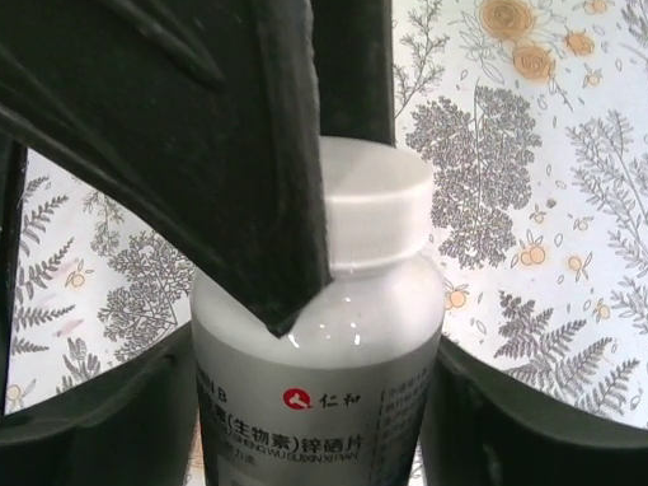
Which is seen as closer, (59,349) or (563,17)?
(59,349)

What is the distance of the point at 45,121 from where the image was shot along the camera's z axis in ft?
0.220

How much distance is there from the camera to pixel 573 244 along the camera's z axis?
31.8 centimetres

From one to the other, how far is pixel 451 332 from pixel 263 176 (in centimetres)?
25.6

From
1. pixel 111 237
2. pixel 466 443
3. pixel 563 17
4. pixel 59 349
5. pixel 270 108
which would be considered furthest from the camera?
pixel 563 17

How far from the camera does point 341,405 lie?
8.2cm

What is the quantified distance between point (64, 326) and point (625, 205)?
14.19 inches

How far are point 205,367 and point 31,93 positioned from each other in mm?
51

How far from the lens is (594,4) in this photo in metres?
0.376

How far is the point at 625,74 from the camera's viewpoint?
0.359m

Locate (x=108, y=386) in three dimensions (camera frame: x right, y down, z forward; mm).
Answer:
(-41, 27, 91)

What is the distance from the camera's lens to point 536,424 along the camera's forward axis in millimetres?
73

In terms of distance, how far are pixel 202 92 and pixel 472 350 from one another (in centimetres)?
26.8

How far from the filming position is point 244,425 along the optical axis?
86 millimetres

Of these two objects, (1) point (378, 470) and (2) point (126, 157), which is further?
(1) point (378, 470)

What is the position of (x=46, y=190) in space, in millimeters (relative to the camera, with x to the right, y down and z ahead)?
(-178, -34, 315)

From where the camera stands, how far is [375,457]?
0.298 ft
